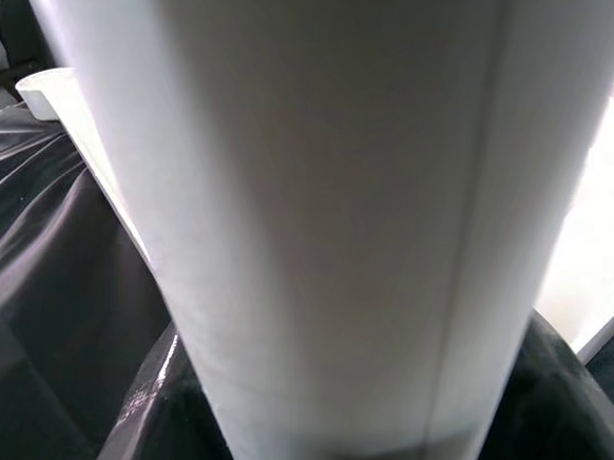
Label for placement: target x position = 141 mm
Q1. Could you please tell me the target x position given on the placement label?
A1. The target x position given on the label is 141 mm.

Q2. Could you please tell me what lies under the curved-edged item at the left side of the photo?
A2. It is lying on a shiny black sheet of material.

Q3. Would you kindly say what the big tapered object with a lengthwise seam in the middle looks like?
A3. A plain white paper cup

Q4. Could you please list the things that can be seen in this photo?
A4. There is a large white tapered object like a paper cup, a white curved-edged item on the left, a bright white item on the right, and a shiny black sheet.

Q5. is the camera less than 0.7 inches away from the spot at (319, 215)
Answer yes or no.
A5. No.

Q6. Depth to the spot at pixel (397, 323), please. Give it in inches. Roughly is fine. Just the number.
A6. 2

